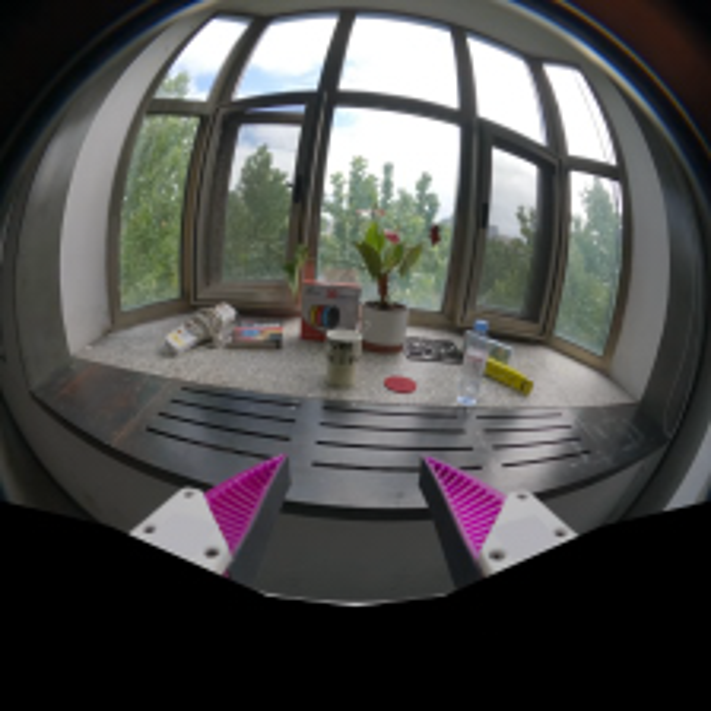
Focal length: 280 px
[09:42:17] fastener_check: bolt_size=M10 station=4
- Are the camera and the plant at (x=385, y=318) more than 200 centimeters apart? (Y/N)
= N
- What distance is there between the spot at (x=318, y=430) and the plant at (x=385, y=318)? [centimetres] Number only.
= 49.0
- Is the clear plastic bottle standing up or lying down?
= Standing upright
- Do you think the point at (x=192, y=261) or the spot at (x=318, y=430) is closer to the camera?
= spot at (x=318, y=430)
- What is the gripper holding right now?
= The gripper isn't holding anything.
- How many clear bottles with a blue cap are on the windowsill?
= There is one clear bottle with a blue cap.
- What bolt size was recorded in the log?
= M10
